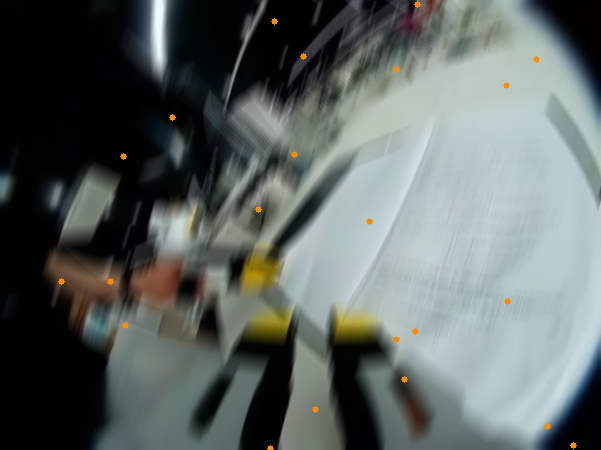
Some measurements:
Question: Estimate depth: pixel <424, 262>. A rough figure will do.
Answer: The distance between the camera and pixel <424, 262> comes out to 5 inches.

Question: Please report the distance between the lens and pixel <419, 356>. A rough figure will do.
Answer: Along the camera's viewing axis, pixel <419, 356> is 3 inches out.

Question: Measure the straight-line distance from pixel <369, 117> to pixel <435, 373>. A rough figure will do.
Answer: Measured in 3D, the distance from pixel <369, 117> to pixel <435, 373> is 28 inches.

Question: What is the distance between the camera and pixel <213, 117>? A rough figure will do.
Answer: The range from the camera to pixel <213, 117> is 18 inches.

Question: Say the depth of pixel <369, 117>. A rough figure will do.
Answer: The distance from the camera to pixel <369, 117> is 23 inches.

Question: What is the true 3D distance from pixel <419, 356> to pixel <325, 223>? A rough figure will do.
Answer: Straight-line distance, pixel <419, 356> to pixel <325, 223>: 9 inches.

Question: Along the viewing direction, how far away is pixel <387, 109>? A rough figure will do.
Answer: Pixel <387, 109> has a depth from the camera of 20 inches.

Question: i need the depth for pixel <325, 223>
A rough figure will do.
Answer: In this image, the depth of pixel <325, 223> is roughly 11 inches.

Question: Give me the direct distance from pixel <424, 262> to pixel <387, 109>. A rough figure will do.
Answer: Straight-line distance, pixel <424, 262> to pixel <387, 109>: 23 inches.

